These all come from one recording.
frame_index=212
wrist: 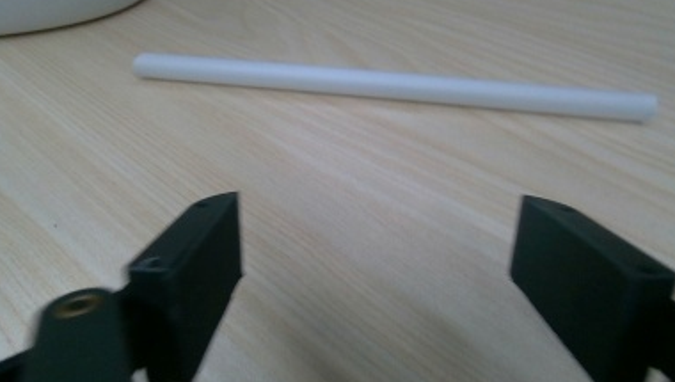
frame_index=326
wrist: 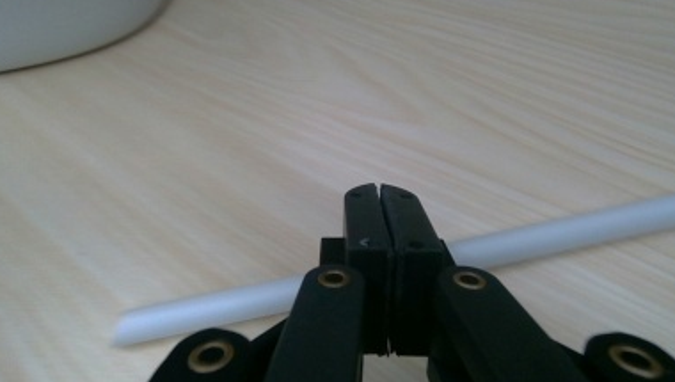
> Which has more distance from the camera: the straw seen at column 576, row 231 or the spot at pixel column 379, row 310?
straw seen at column 576, row 231
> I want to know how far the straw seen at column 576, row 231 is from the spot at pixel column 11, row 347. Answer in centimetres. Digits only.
20.6
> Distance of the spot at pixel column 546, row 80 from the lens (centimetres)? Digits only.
18.2
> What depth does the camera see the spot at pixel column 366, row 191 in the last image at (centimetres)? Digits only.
10.2
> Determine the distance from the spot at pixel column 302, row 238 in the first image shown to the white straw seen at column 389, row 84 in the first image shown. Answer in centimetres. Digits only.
8.1
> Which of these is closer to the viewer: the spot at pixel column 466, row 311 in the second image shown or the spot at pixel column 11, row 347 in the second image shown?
spot at pixel column 466, row 311 in the second image shown
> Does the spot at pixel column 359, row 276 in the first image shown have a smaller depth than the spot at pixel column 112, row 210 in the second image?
yes
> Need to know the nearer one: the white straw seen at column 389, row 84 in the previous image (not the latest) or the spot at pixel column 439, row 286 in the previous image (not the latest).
spot at pixel column 439, row 286 in the previous image (not the latest)
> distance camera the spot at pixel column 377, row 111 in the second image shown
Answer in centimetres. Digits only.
17.9
